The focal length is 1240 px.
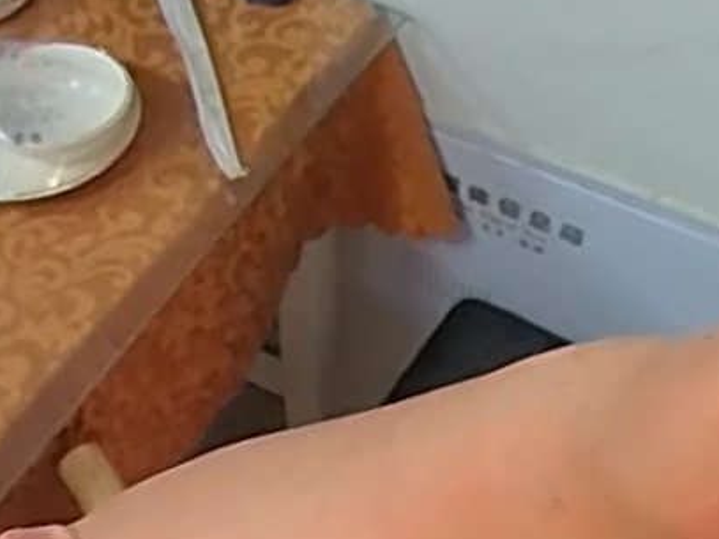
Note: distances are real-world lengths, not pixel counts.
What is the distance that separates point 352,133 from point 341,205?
71 mm

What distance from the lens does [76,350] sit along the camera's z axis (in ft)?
2.84

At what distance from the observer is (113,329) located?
88.3cm

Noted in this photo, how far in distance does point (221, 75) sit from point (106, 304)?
0.28m

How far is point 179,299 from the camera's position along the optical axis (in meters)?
0.97

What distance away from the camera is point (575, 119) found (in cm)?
109.7

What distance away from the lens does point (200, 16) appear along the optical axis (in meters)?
1.15

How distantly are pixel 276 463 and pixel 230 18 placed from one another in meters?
0.85

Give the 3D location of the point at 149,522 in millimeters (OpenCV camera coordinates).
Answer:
(-60, 72, 358)

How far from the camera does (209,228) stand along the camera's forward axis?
95.0cm

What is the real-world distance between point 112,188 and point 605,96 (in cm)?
42.6

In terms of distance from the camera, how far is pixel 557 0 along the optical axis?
1.05 m

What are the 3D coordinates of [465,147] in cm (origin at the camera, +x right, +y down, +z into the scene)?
(10.2, -11.6, 117.8)

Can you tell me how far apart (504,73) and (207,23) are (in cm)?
27.2

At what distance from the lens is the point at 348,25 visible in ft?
3.63

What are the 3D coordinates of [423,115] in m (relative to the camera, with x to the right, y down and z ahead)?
(0.062, -0.147, 1.193)

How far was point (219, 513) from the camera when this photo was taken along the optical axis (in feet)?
1.11
